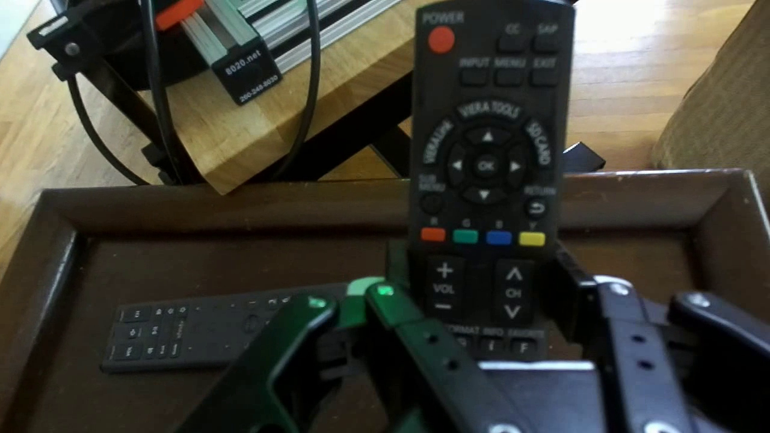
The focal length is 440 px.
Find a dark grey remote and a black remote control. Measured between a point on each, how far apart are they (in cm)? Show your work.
Dark grey remote: pixel (190, 332), depth ≈ 28.5 cm
Black remote control: pixel (493, 44), depth ≈ 13.5 cm
Offset across the image ≈ 20.4 cm
Depth offset = 28.5 − 13.5 = 15.0 cm
Distance = √(offset across the image² + depth offset²) = √(20.4² + 15.0²) = 25.3 cm
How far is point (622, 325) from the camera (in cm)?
10.1
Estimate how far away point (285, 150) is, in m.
0.317
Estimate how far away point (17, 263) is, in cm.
32.0
